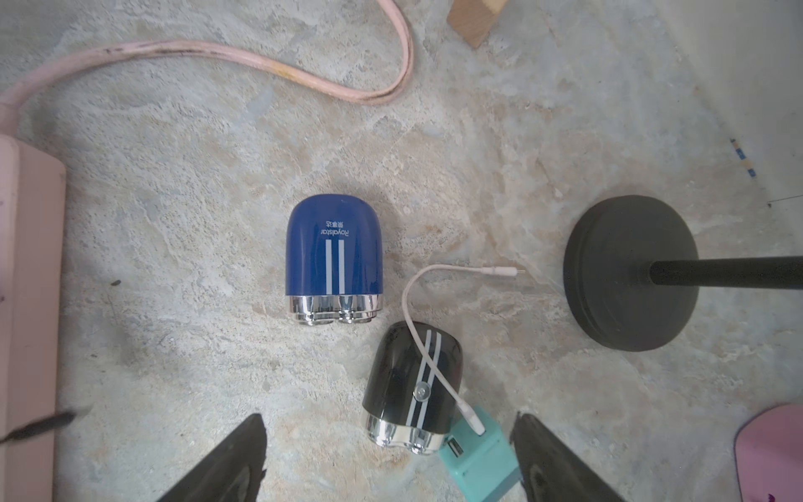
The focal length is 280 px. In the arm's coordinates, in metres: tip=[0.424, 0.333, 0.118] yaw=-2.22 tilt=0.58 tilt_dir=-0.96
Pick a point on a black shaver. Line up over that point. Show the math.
Black shaver: at (413, 382)
Spot straight below the gripper: (362, 359)
Offset right in the image ≈ 0.026 m
Offset up in the image ≈ -0.006 m
Image right, in the arm's axes = (cos(yaw), sin(yaw)) = (cos(-2.22), sin(-2.22)) = (-0.605, -0.797)
Image up, in the arm's axes = (-sin(yaw), cos(yaw)) = (0.797, -0.605)
Move = offset right × image right + offset up × image up = 0.026 × (-0.605, -0.797) + (-0.006) × (0.797, -0.605) = (-0.021, -0.017) m
New position = tip + move = (0.424, 0.333) + (-0.021, -0.017) = (0.403, 0.316) m
Distance to move = √((-0.021)² + (-0.017)²) = 0.027 m
Already lined up (within 0.02 m)? 0.027 ≥ 0.02, so no
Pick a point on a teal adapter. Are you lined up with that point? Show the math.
Teal adapter: at (478, 457)
Spot straight below the gripper: (362, 359)
Offset right in the image ≈ 0.066 m
Offset up in the image ≈ -0.047 m
Image right, in the arm's axes = (cos(yaw), sin(yaw)) = (cos(-2.22), sin(-2.22)) = (-0.605, -0.797)
Image up, in the arm's axes = (-sin(yaw), cos(yaw)) = (0.797, -0.605)
Move = offset right × image right + offset up × image up = 0.066 × (-0.605, -0.797) + (-0.047) × (0.797, -0.605) = (-0.077, -0.024) m
New position = tip + move = (0.424, 0.333) + (-0.077, -0.024) = (0.347, 0.309) m
Distance to move = √((-0.077)² + (-0.024)²) = 0.081 m
Lined up (within 0.02 m)? 0.081 ≥ 0.02, so no
